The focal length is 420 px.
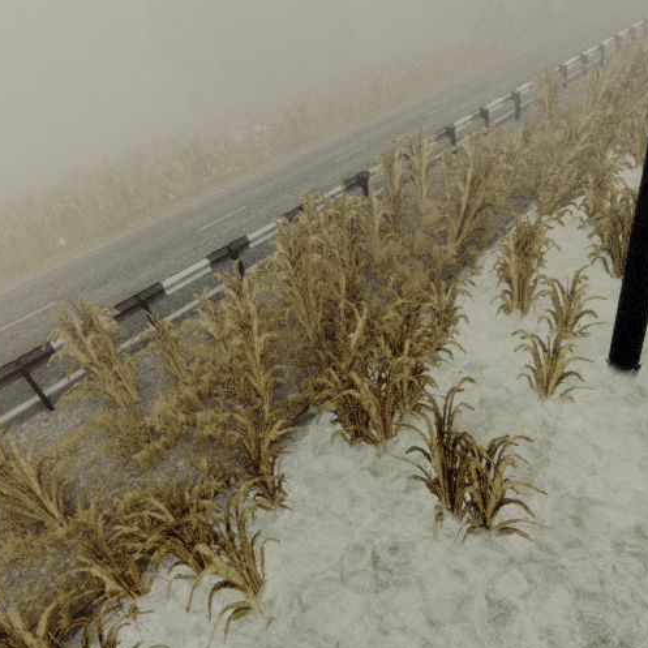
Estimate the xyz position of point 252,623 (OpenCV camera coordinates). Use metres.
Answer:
(-0.68, 2.76, 4.01)

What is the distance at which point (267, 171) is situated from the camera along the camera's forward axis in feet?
53.6

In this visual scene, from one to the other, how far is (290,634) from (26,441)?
4.72 metres

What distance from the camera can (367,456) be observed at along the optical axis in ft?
17.2

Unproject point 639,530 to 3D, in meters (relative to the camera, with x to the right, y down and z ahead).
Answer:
(2.84, 1.85, 4.10)

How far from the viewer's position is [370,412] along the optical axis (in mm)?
4680

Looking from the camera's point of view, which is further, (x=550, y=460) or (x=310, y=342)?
(x=310, y=342)

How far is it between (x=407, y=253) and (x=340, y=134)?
14.4 m

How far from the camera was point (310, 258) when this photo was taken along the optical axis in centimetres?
569

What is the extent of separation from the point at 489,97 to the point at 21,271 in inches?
767

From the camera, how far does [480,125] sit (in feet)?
47.2

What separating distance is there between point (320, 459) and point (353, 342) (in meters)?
1.51

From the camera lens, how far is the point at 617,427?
499 cm

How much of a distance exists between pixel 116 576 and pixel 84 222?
49.6ft

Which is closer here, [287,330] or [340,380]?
[340,380]

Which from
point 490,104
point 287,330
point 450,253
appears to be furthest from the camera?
point 490,104

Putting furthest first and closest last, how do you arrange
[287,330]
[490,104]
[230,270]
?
[490,104] → [230,270] → [287,330]

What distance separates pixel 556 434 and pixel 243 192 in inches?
480

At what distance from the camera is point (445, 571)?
13.4ft

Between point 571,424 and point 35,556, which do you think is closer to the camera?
point 35,556

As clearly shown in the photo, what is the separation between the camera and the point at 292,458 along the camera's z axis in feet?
17.2
